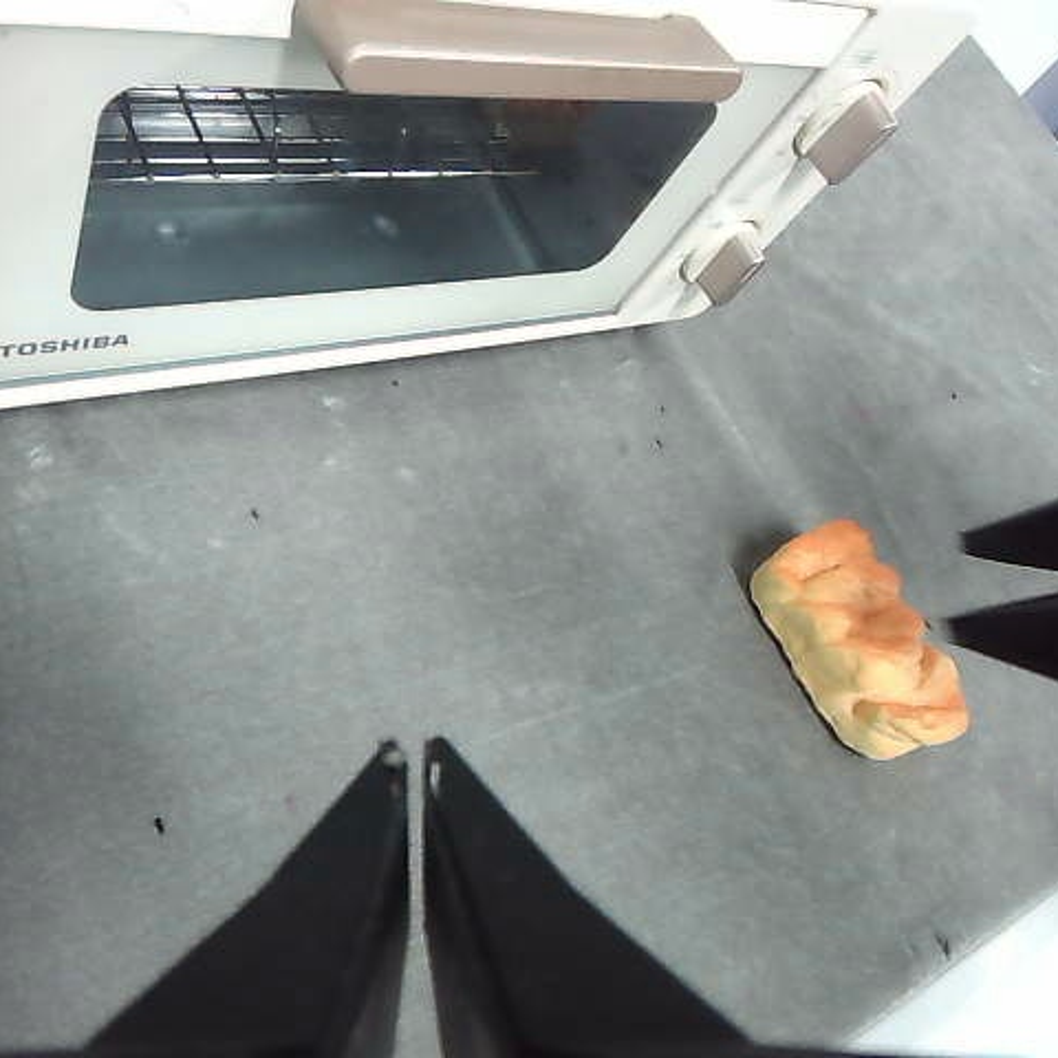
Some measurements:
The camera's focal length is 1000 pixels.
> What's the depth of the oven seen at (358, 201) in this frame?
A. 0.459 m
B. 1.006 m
A
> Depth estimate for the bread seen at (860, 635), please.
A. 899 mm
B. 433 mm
B
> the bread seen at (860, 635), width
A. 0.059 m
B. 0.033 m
A
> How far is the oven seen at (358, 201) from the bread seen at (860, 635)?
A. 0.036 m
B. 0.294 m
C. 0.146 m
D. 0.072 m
B
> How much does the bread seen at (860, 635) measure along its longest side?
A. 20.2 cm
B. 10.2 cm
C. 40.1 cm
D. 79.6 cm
B
